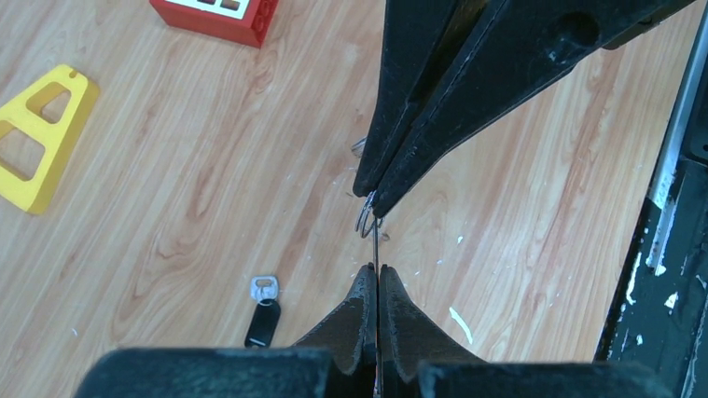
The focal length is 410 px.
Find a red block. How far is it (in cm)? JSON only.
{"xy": [234, 20], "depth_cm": 34.9}
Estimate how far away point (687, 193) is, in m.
0.353
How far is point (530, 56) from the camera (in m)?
0.073
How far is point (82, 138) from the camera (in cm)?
36.6
